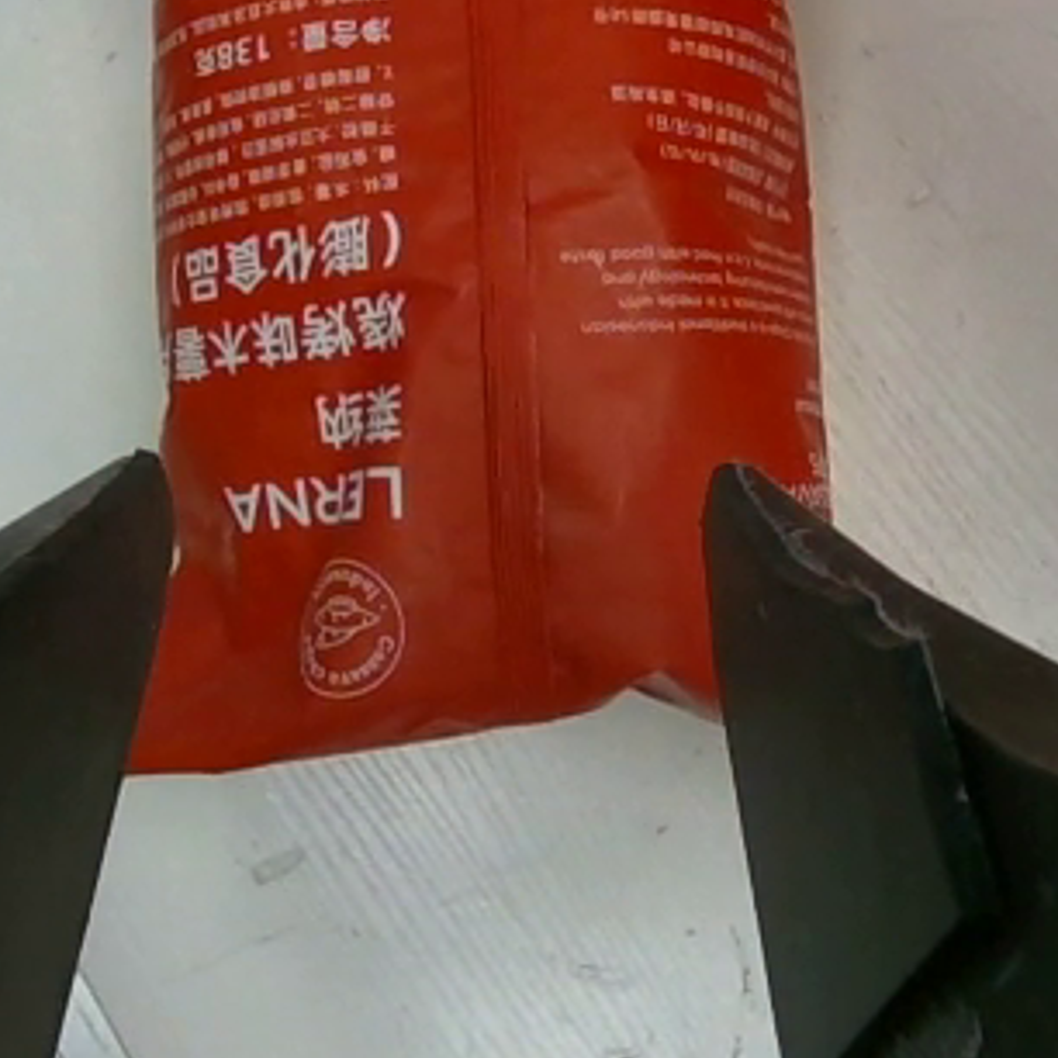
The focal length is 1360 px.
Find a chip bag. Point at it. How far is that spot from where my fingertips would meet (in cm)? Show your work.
Where the fingertips would meet: pixel (434, 495), depth ≈ 14.9 cm
Chip bag: pixel (485, 229), depth ≈ 25.7 cm
Ahead = object depth - fingertip depth = 25.7 - 14.9 = 10.8 cm
Right of the fingertips ≈ 0.5 cm
Down from the fingertips ≈ -3.8 cm
Total distance = √(ahead² + right² + down²) = √(10.8² + 0.5² + (-3.8)²) = 11.5 cm
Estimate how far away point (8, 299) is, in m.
0.369
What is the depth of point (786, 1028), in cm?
11.2
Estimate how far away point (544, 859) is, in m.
0.329
